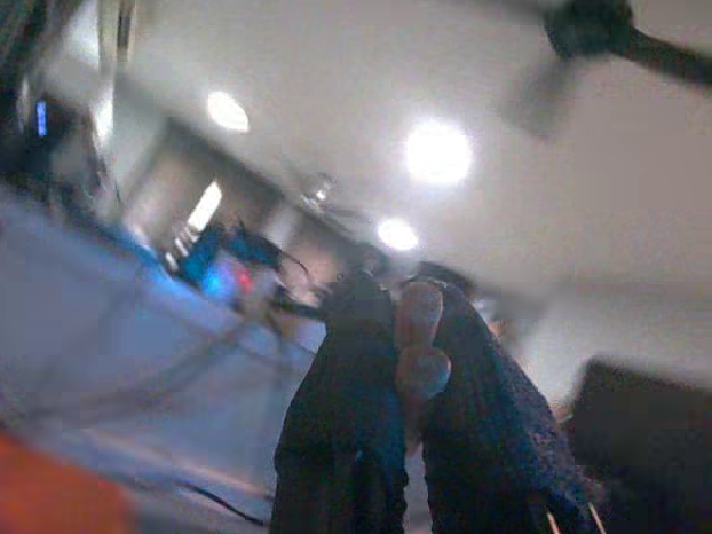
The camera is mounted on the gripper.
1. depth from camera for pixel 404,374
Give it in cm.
7.2cm, roughly.
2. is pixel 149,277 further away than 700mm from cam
no
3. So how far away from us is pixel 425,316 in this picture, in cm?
About 7.9cm from the camera.
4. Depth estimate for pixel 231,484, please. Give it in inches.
Somewhere near 22.8in.
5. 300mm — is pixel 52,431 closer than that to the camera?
no
